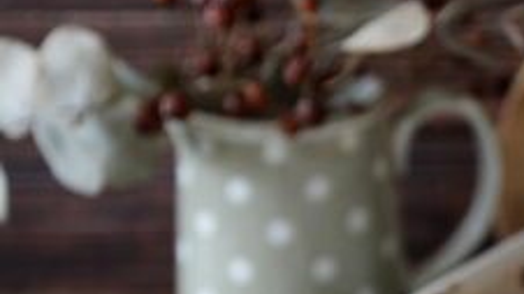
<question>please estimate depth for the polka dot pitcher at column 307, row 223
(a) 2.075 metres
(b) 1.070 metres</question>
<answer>(b)</answer>
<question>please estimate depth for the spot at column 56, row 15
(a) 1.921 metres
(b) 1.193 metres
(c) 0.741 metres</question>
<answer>(b)</answer>
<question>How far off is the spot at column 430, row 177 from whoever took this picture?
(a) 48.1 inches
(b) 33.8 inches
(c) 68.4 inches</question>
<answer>(a)</answer>
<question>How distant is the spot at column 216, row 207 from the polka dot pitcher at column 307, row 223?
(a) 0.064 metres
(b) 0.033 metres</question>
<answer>(b)</answer>
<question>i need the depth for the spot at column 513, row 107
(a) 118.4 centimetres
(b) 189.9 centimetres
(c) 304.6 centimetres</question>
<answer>(a)</answer>
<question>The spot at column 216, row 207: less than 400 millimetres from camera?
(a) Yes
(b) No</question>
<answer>(b)</answer>
